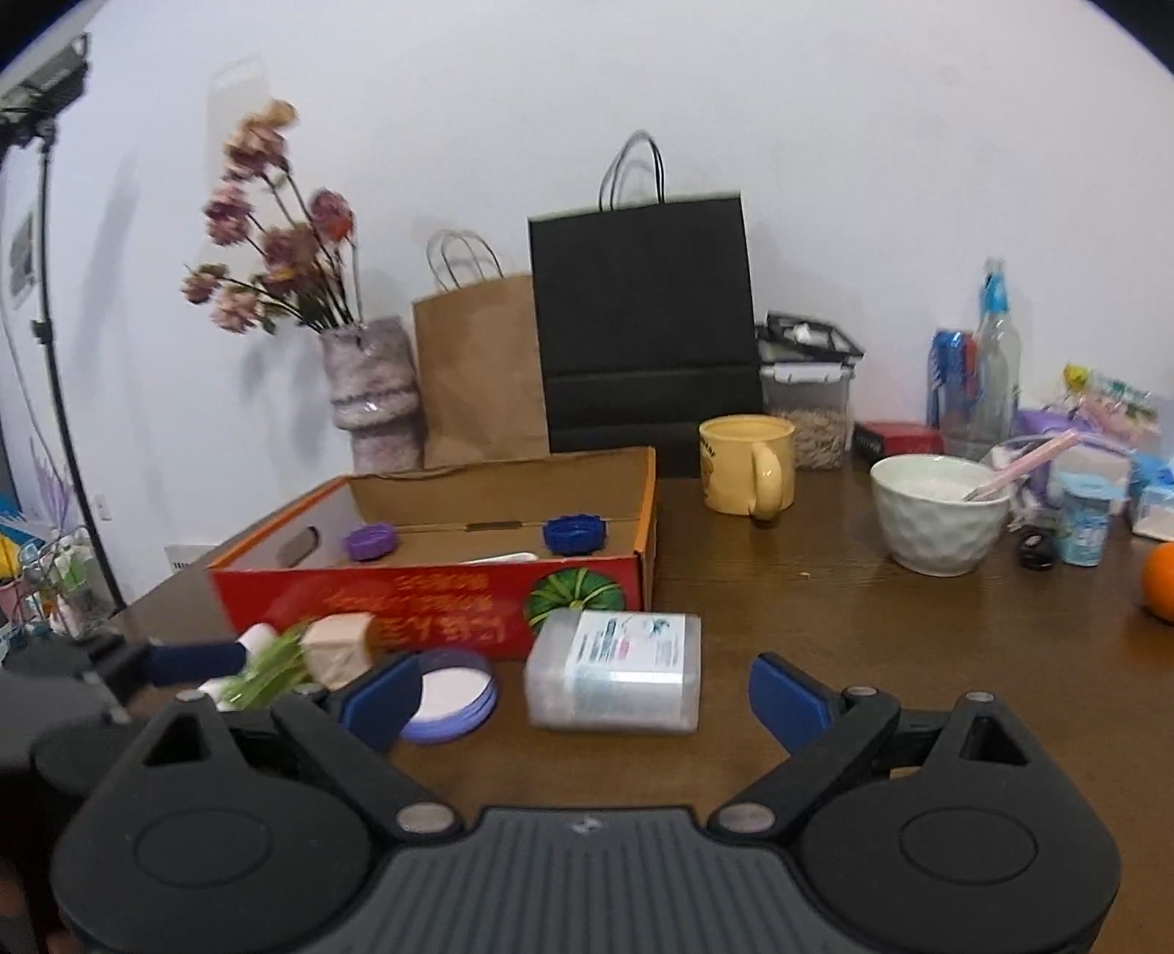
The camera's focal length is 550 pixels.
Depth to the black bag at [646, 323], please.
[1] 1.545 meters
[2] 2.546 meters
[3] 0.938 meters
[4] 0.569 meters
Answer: [4]
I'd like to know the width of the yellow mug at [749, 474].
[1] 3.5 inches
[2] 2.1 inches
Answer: [1]
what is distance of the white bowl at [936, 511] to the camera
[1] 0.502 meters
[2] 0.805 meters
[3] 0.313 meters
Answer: [3]
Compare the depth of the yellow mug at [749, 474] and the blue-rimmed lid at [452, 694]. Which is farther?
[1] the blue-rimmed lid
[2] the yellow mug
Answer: [2]
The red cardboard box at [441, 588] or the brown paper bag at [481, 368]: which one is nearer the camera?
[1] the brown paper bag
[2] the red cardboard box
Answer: [2]
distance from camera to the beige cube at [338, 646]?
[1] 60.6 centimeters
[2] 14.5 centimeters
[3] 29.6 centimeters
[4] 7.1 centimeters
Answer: [3]
